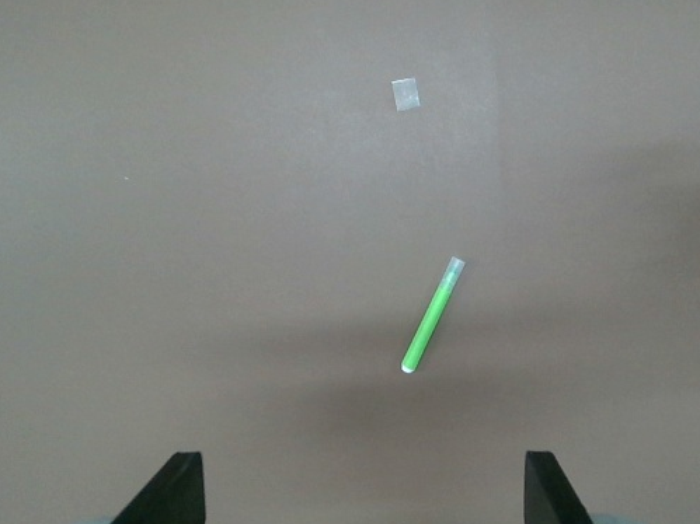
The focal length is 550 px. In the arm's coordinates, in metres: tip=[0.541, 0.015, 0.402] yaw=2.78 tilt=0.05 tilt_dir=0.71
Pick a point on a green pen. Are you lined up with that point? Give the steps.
Green pen: at (441, 297)
Spot straight below the gripper: (399, 266)
Offset right in the picture ≈ 0.042 m
Offset up in the picture ≈ -0.033 m
Picture right, in the arm's axes = (cos(yaw), sin(yaw)) = (cos(2.78), sin(2.78)) = (-0.935, 0.354)
Picture up, in the arm's axes = (-sin(yaw), cos(yaw)) = (-0.354, -0.935)
Move = offset right × picture right + offset up × picture up = 0.042 × (-0.935, 0.354) + (-0.033) × (-0.354, -0.935) = (-0.028, 0.046) m
New position = tip + move = (0.541, 0.015) + (-0.028, 0.046) = (0.513, 0.061) m
Length of the move = √((-0.028)² + 0.046²) = 0.054 m
Lined up (within 0.02 m)? 0.054 ≥ 0.02, so no
